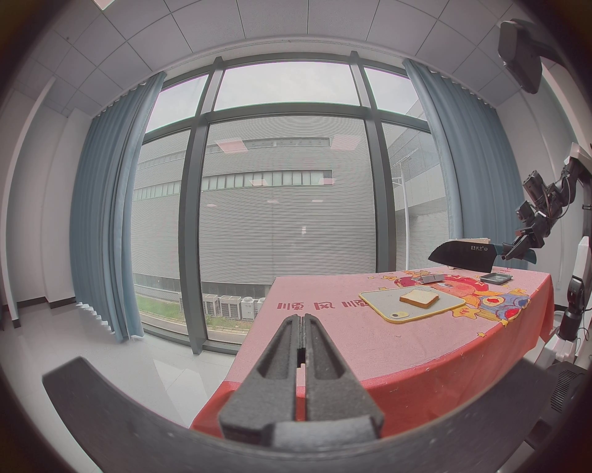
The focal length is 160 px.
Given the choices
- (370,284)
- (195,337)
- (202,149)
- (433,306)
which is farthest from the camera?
(202,149)

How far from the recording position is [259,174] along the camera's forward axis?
45.76 inches

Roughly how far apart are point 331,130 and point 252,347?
1.47m

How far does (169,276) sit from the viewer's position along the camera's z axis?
1137 millimetres

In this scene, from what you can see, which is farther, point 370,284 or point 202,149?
point 202,149

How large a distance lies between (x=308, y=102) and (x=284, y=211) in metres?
0.98

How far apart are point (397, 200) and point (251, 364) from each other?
1.37m

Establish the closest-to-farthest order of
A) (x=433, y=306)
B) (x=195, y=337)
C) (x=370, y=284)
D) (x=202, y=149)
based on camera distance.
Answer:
(x=433, y=306)
(x=370, y=284)
(x=195, y=337)
(x=202, y=149)

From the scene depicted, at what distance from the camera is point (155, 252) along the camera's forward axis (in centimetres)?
114.6

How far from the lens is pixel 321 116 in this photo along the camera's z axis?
1165mm

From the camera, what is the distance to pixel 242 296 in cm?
116.9

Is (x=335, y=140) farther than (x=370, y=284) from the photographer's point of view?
Yes

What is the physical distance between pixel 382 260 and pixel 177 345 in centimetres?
181.6

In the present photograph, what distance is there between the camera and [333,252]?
3.809 ft

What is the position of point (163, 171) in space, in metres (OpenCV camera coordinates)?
(-1.189, -0.585, 1.134)

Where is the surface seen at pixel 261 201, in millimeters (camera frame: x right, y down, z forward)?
(-257, -262, 1163)

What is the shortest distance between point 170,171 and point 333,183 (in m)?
1.40

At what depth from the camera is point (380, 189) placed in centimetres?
106.7

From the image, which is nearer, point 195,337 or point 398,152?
point 195,337

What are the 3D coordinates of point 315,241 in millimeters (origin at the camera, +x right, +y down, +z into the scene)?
(141, 37, 1162)

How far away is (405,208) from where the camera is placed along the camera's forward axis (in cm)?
113.4

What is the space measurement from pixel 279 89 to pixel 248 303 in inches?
74.52

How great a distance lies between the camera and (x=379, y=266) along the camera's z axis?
109.7cm
